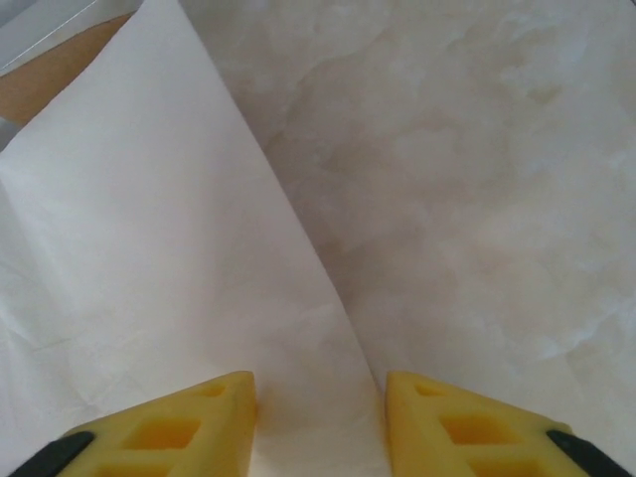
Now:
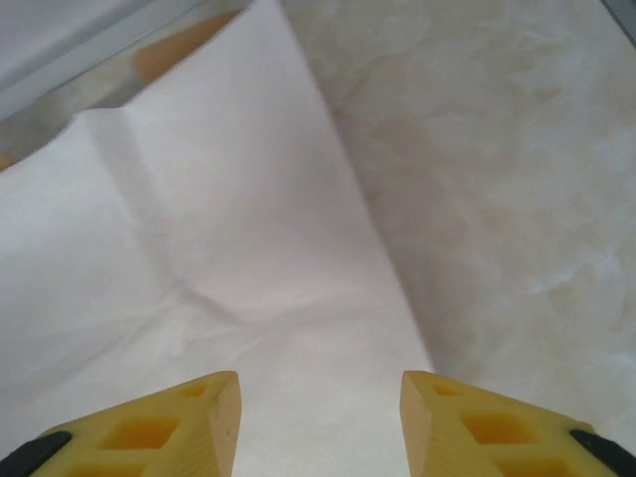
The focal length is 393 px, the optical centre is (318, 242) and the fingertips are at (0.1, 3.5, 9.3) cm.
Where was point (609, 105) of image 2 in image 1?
[625, 105]
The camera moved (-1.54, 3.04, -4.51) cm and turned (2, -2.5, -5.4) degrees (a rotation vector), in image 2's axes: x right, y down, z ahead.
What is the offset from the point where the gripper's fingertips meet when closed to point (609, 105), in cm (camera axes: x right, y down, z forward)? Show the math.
In image 1: (625, 105)
Lens distortion: small
Without the rotation = (625, 105) rotated by (-2, 2.5, 5.4) degrees = (662, 146)
Shift in x = 662 − 609 = 53 px
Pixels from centre = 662 − 318 = 344 px
Depth = (focal length × move right − pixels from centre × move ahead) / shift = (393 × (-1.54) − 344 × (-4.51)) / 53 = (-605.22 − (-1551.44)) / 53 = 946.22 / 53 = 17.9 cm
Right of the camera ≈ 13.5 cm
Down from the camera ≈ -6.3 cm
Offset = (right, down, depth) − fingertips = (13.5, -6.3, 17.9) − (0.1, 3.5, 9.3) = (13.4, -9.8, 8.6) cm
Would the fingertips close on that exact spot? no
